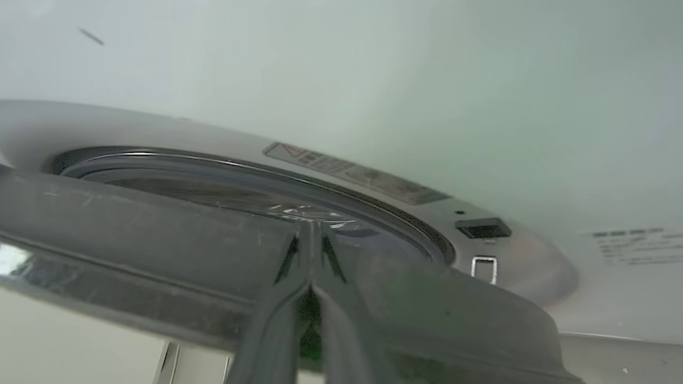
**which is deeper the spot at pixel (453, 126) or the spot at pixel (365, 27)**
The spot at pixel (453, 126).

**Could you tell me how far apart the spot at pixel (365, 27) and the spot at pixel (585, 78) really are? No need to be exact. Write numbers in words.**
Five centimetres.

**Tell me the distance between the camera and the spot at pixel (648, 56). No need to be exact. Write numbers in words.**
Seven centimetres.

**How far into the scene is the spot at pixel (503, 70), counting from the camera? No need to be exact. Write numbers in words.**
Eight centimetres.

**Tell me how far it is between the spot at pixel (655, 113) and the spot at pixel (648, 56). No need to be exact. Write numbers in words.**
Two centimetres.

